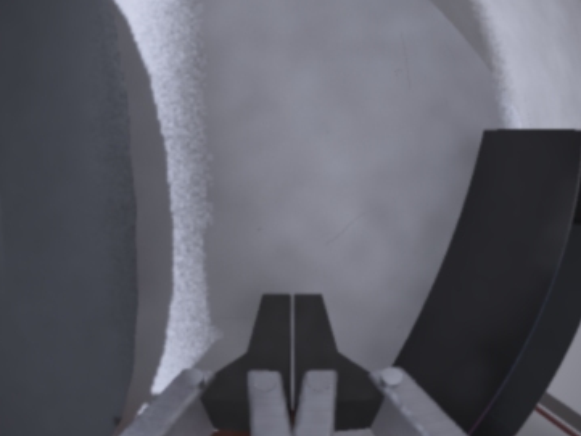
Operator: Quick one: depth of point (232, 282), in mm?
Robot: 87 mm.
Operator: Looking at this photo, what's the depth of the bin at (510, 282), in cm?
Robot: 8.0 cm.
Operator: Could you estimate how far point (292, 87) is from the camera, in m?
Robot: 0.083 m.
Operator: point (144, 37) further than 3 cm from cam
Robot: Yes.
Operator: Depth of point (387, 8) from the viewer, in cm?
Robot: 8.7 cm.
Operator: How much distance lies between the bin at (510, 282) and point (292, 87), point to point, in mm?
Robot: 100 mm.
